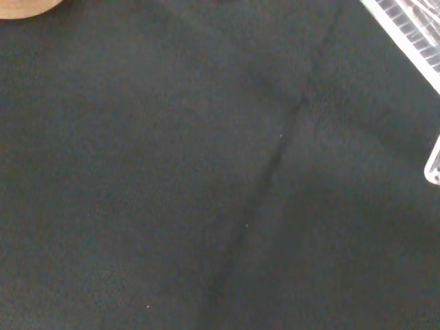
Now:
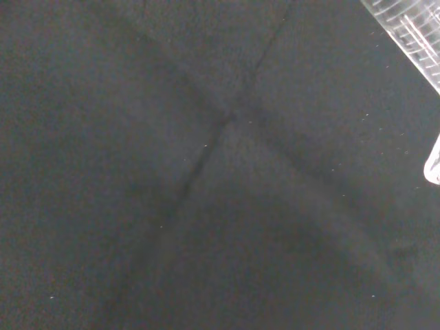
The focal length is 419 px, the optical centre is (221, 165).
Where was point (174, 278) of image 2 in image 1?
[269, 276]
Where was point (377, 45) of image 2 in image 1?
out of view
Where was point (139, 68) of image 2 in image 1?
[202, 67]
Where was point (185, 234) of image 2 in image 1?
[273, 230]
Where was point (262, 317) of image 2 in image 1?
[374, 313]
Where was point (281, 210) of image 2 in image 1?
[376, 193]
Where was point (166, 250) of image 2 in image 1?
[256, 248]
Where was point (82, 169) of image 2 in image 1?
[160, 175]
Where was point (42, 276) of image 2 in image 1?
[137, 285]
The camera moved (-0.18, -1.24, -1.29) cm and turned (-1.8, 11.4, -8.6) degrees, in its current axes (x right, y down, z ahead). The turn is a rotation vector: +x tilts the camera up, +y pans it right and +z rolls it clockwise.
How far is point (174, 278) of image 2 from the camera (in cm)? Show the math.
In image 1: (269, 276)
Lens distortion: small
With the camera's turn undone = (269, 276) rotated by (1.8, -11.4, 8.6) degrees = (170, 262)
Disparity in y = 262 - 278 = -16 px
Pixels from centre = 262 - 165 = 97 px
Depth = (focal length * move down - pixels from centre * move ahead) / disparity = (419 * (-1.24) - 97 * (-1.29)) / (-16) = (-519.56 - (-125.13)) / (-16) = -394.43 / (-16) = 24.7 cm
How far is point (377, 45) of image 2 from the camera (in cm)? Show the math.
In image 1: out of view, so can't triangulate
Estimated depth ~ 40.1 cm
